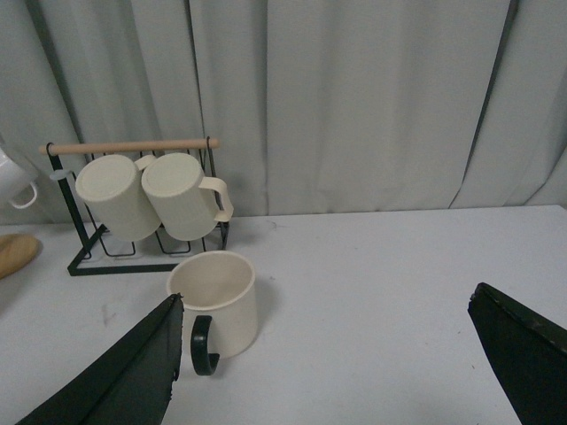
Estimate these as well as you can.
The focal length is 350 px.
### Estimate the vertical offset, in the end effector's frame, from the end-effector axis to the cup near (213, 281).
down by 22.1 centimetres

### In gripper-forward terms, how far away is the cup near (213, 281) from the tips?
around 26.6 centimetres

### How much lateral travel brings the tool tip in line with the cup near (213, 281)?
left by 9.7 centimetres

